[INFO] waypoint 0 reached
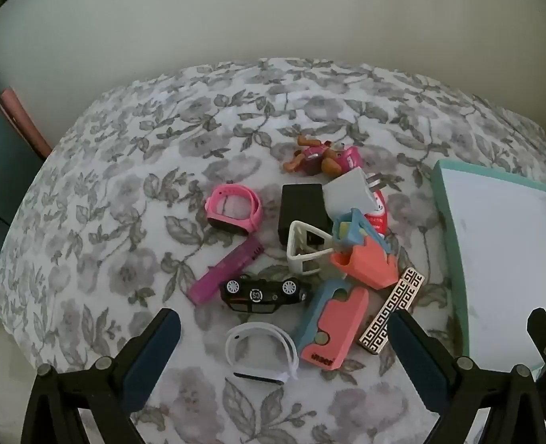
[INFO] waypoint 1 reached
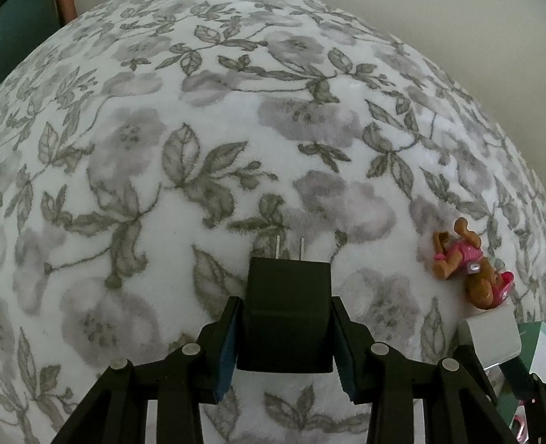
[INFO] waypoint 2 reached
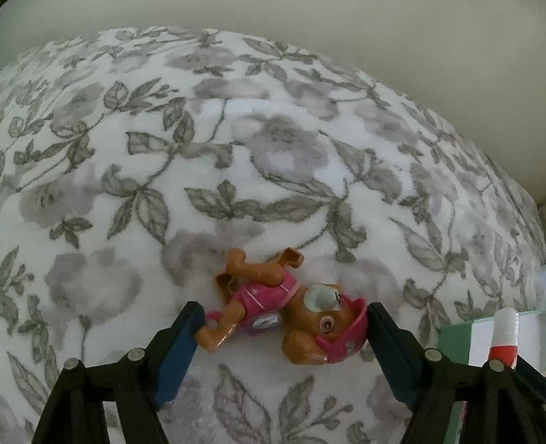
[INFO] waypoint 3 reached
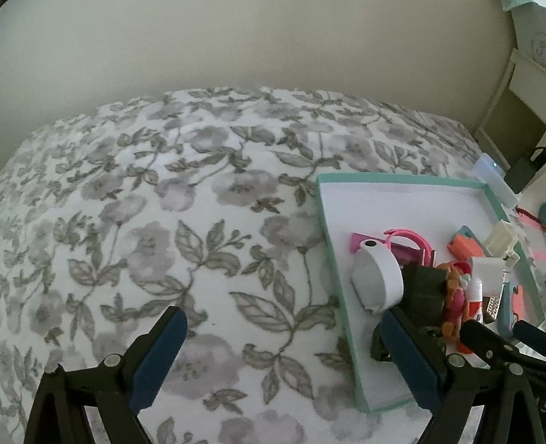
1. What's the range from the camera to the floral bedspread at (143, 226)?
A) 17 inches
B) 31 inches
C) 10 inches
C) 10 inches
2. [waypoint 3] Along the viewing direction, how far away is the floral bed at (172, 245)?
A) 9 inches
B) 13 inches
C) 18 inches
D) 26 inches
A) 9 inches
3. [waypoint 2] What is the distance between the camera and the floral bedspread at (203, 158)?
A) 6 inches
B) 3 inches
A) 6 inches
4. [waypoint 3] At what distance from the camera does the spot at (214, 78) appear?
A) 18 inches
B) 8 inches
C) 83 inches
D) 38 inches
A) 18 inches
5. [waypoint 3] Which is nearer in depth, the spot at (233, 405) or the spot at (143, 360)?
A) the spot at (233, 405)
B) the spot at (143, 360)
B) the spot at (143, 360)
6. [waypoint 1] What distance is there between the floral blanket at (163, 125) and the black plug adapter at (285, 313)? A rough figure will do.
6 inches
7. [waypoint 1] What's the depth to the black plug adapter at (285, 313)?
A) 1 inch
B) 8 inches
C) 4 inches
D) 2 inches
C) 4 inches
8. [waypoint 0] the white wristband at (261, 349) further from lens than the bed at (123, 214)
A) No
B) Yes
A) No
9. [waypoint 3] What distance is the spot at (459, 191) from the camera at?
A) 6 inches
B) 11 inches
B) 11 inches
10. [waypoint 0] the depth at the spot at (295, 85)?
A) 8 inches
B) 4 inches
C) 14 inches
C) 14 inches
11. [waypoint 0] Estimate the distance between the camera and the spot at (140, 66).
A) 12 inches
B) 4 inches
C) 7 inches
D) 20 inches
D) 20 inches
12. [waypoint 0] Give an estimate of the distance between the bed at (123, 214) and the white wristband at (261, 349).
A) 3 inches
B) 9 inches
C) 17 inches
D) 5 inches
B) 9 inches
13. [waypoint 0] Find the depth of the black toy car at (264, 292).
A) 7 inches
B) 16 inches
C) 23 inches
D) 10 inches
A) 7 inches
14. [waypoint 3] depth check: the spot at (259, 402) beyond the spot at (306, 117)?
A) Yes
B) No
B) No
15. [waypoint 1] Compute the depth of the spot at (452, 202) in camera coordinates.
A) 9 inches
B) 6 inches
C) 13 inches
B) 6 inches
